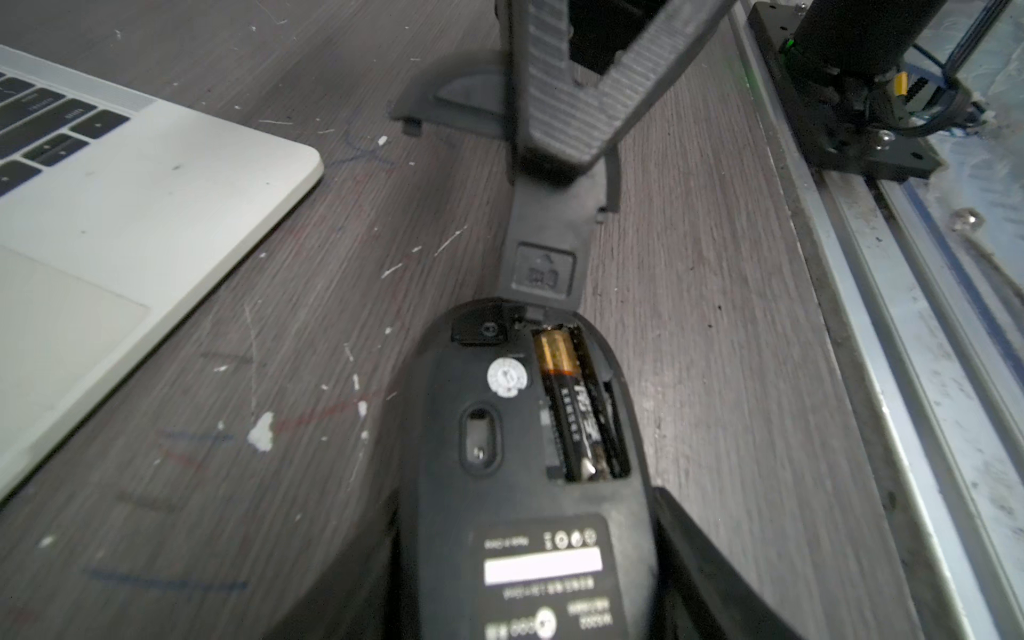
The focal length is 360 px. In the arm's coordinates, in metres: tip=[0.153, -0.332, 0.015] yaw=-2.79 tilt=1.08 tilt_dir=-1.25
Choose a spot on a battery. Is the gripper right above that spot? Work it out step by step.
Battery: pixel (577, 430)
Where the gripper would land: (522, 509)
Offset right in the picture ≈ 0.011 m
Offset up in the picture ≈ 0.012 m
Picture right, in the arm's axes = (cos(yaw), sin(yaw)) = (cos(-2.79), sin(-2.79)) = (-0.939, -0.344)
Picture up, in the arm's axes = (-sin(yaw), cos(yaw)) = (0.344, -0.939)
Move = offset right × picture right + offset up × picture up = 0.011 × (-0.939, -0.344) + 0.012 × (0.344, -0.939) = (-0.006, -0.015) m
Target = tip + move = (0.153, -0.332) + (-0.006, -0.015) = (0.147, -0.347) m
Length of the move = √((-0.006)² + (-0.015)²) = 0.016 m
Lined up (within 0.02 m)? 0.016 < 0.02, so yes
